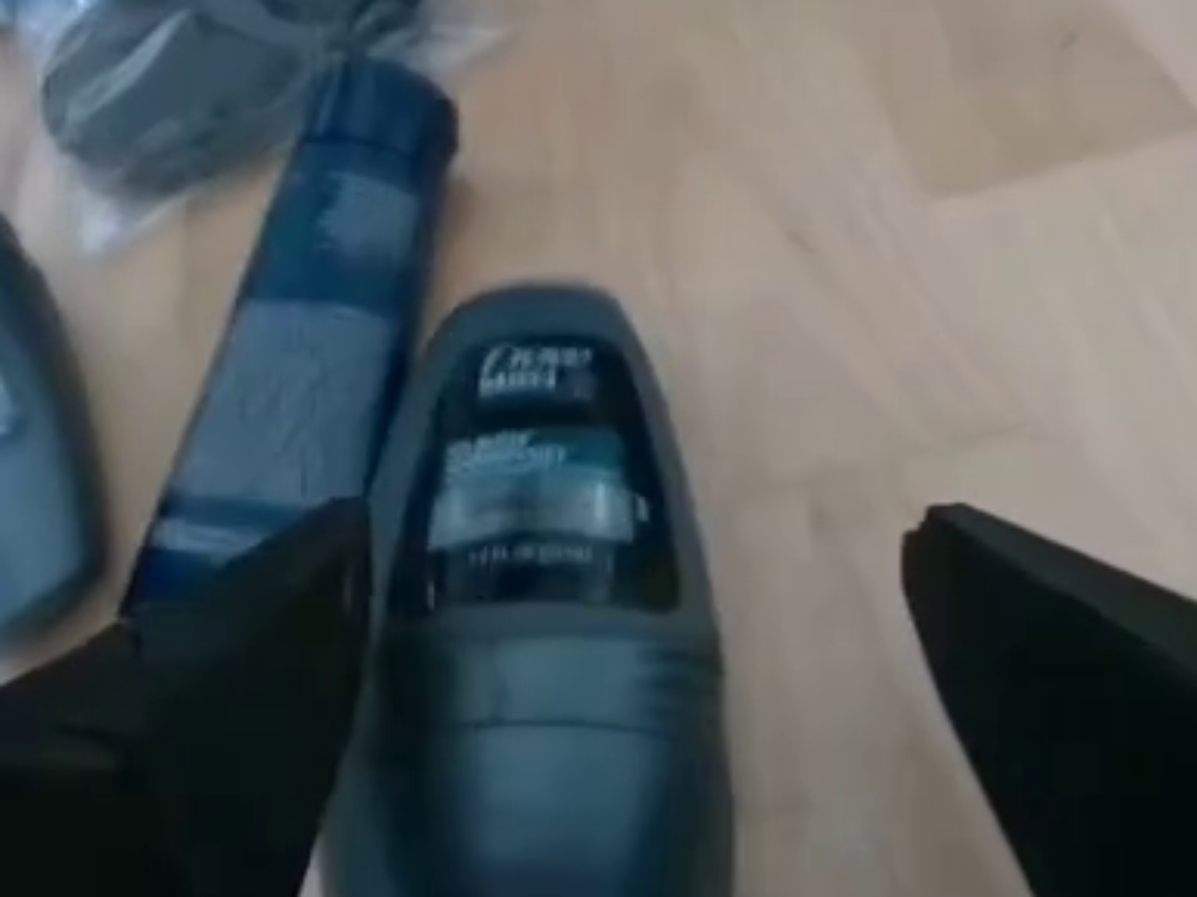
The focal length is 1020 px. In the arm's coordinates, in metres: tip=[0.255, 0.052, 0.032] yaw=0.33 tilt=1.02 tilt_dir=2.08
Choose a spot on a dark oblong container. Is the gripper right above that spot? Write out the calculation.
Dark oblong container: pixel (550, 575)
Where the gripper would land: (650, 570)
Gap right in the image ≈ -0.011 m
Gap up in the image ≈ -0.001 m
Image right, in the arm's axes = (cos(yaw), sin(yaw)) = (cos(0.33), sin(0.33)) = (0.946, 0.324)
Image up, in the arm's axes = (-sin(yaw), cos(yaw)) = (-0.324, 0.946)
Move = gap right · image right + gap up · image up = -0.011 · (0.946, 0.324) + (-0.001) · (-0.324, 0.946) = (-0.010, -0.005) m
Goal = tip + move = (0.255, 0.052) + (-0.010, -0.005) = (0.245, 0.047) m
Distance to move = √((-0.010)² + (-0.005)²) = 0.011 m
Lined up (within 0.02 m)? 0.011 < 0.02, so yes
